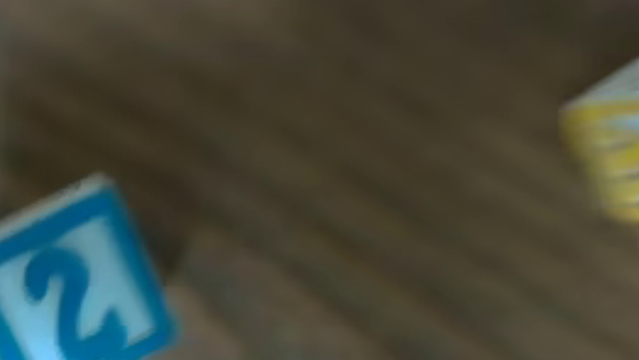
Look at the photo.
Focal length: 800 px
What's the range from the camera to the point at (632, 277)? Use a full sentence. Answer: The distance between the lens and the point at (632, 277) is 200mm.
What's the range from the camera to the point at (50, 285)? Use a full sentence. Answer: The distance between the lens and the point at (50, 285) is 127mm.
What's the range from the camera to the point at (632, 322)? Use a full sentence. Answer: The distance between the lens and the point at (632, 322) is 200mm.
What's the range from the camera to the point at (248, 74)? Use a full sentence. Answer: The distance between the lens and the point at (248, 74) is 168mm.
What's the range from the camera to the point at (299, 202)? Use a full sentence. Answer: The distance between the lens and the point at (299, 202) is 173mm.
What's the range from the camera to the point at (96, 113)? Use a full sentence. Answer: The distance between the lens and the point at (96, 113) is 158mm.
